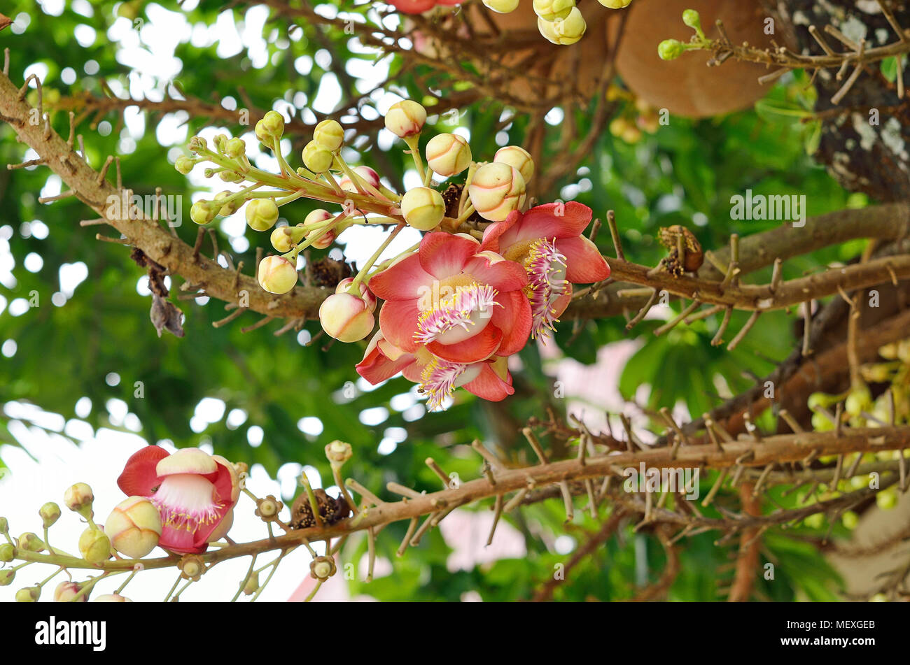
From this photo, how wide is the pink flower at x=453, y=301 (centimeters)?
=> 9.4 cm
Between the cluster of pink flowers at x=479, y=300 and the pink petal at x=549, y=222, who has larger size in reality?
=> the cluster of pink flowers
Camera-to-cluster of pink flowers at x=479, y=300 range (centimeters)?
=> 76.5 cm
